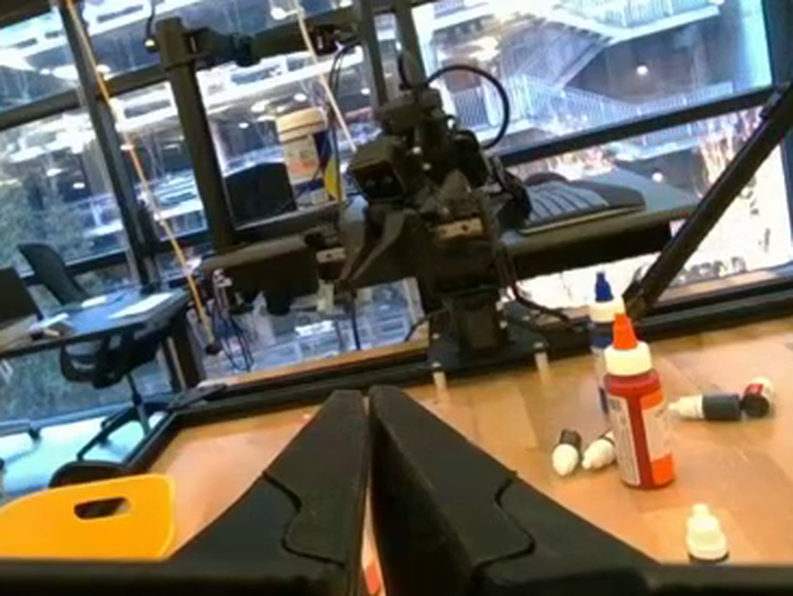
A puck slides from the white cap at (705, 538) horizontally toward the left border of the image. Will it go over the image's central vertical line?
yes
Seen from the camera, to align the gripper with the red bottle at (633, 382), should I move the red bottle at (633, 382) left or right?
left
